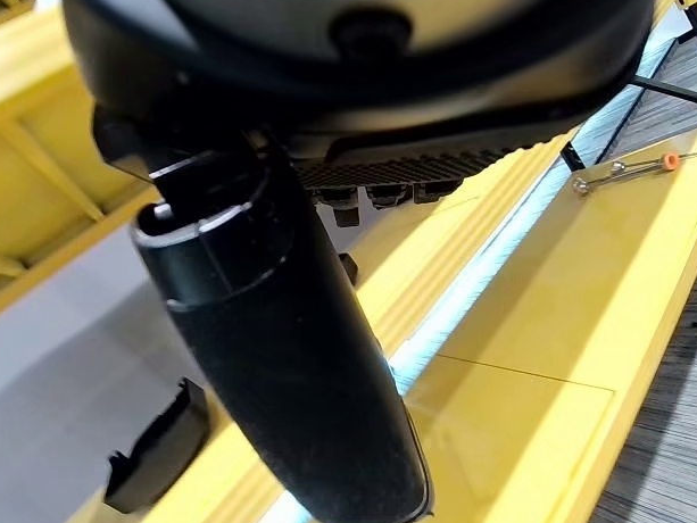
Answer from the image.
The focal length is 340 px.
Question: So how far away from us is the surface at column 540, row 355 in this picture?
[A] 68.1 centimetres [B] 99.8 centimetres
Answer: A

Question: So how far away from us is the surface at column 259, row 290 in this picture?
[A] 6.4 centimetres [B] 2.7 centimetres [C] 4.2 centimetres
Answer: A

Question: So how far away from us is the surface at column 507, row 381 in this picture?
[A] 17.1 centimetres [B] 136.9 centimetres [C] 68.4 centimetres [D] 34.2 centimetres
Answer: C

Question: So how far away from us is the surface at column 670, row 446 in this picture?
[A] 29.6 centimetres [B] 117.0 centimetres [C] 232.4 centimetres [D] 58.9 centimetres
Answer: D

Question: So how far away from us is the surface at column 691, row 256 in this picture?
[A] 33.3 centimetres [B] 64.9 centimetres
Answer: B

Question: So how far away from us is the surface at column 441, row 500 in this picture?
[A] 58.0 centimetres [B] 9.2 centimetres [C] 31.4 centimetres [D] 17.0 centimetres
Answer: A

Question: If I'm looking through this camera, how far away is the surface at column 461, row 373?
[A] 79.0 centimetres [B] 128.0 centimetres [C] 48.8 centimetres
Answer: A

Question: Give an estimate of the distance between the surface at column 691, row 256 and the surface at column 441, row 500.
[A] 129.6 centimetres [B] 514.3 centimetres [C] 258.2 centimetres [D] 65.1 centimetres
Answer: D

